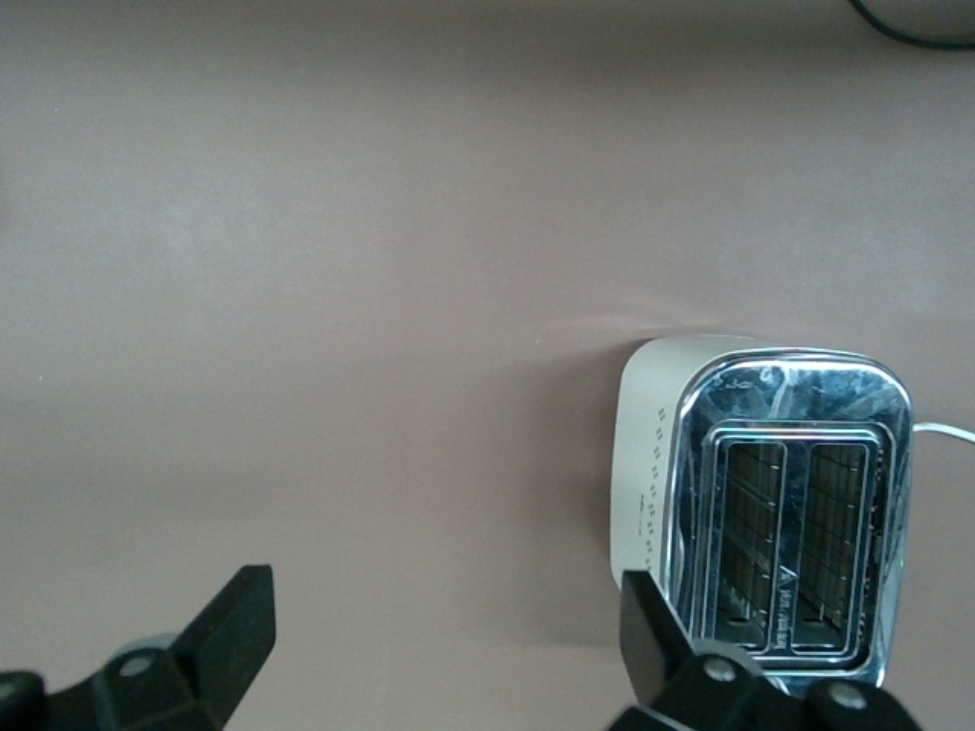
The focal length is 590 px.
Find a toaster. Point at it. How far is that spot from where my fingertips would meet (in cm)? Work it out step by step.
Where the fingertips would meet: at (452, 582), depth: about 16.4 cm
Toaster: at (759, 488), depth: about 38.9 cm
Forward = object depth - fingertip depth = 38.9 - 16.4 = 22.5 cm
Right of the fingertips: about 18.8 cm
Down from the fingertips: about 2.0 cm
Straight-line distance = sqrt(forward^2 + right^2 + down^2) = sqrt(22.5^2 + 18.8^2 + 2.0^2) = 29.4 cm
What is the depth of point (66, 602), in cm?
55.5
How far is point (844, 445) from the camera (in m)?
0.384
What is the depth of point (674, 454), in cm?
36.6
